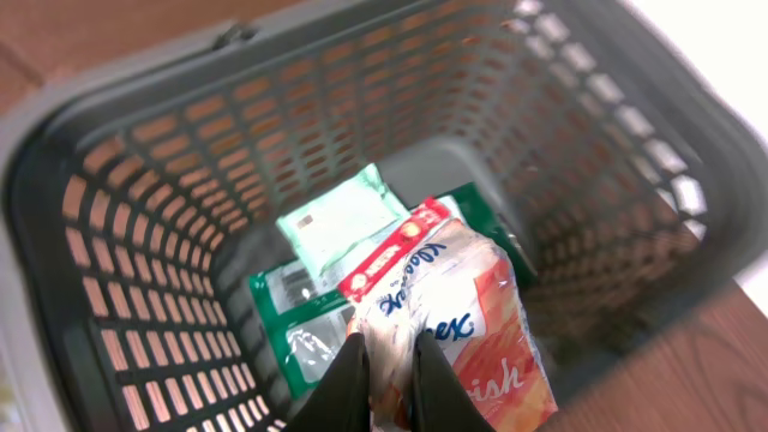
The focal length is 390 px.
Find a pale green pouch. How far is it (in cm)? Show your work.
Position in the image: (334, 222)
Edge pixels: (294, 251), (388, 187)
Size in the image = sqrt((388 - 294)^2 + (251 - 187)^2) = 114 px
Actual size: about 13.4 cm
Distance from the camera = focal length * actual size / size in the image = 390 * 13.4 / 114 = 45.8 cm
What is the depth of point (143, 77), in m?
0.242
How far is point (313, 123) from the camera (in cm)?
36.2
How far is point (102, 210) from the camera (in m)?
0.273
